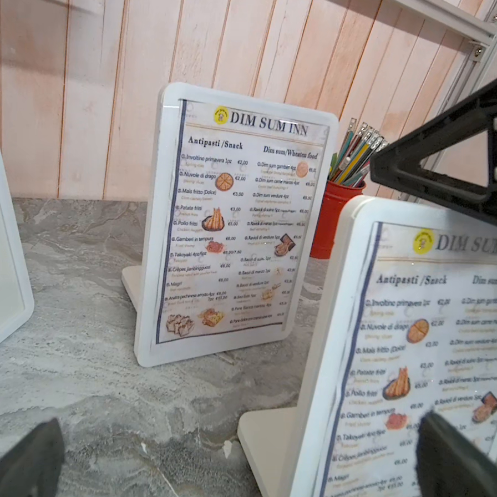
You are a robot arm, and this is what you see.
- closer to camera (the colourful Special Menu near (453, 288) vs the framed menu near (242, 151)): the colourful Special Menu
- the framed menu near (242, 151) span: 21 centimeters
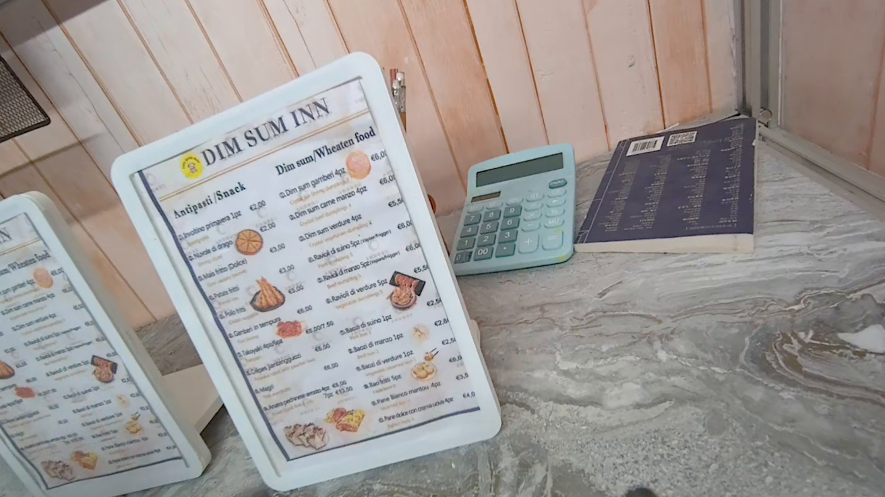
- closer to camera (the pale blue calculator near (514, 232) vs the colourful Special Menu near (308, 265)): the colourful Special Menu
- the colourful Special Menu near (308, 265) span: 20 centimeters
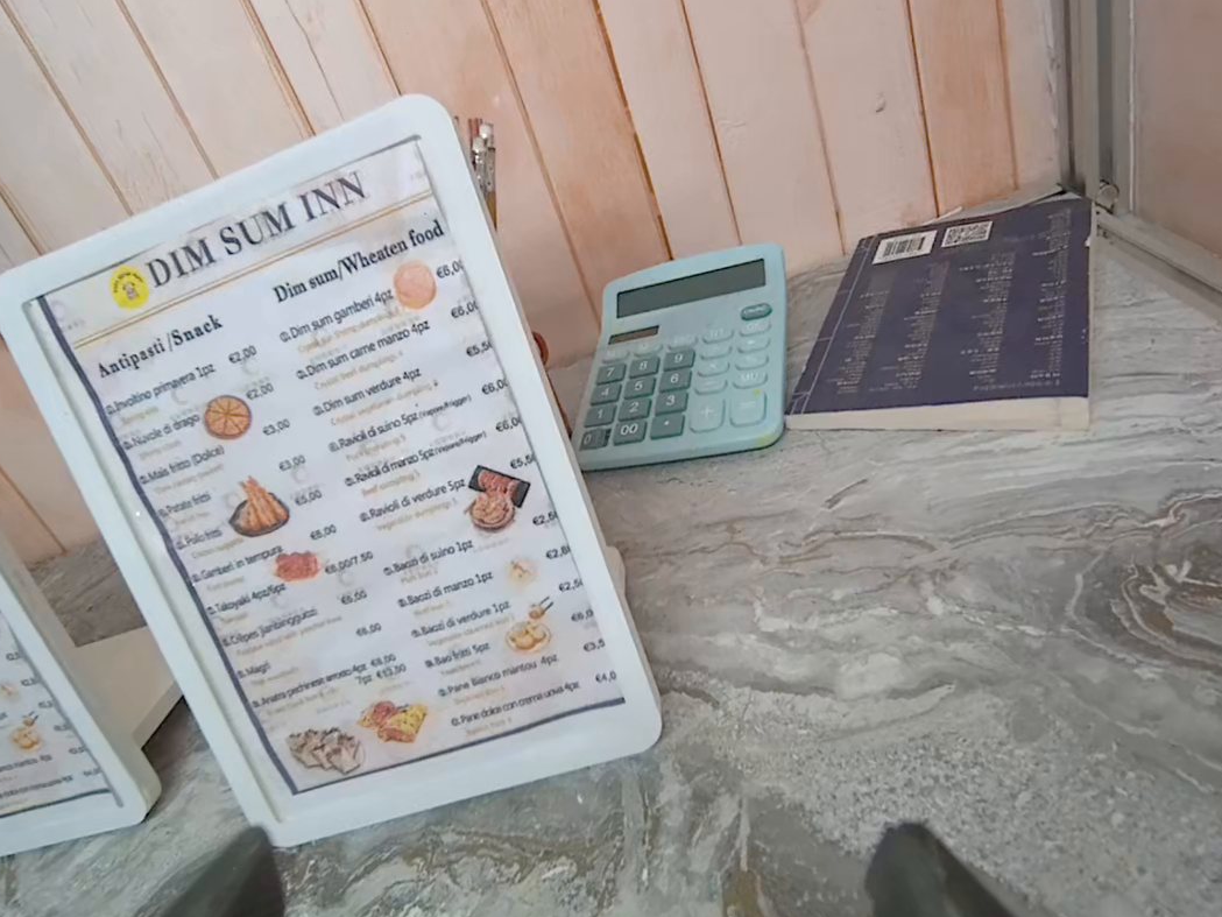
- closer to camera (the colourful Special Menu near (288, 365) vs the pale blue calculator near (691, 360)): the colourful Special Menu
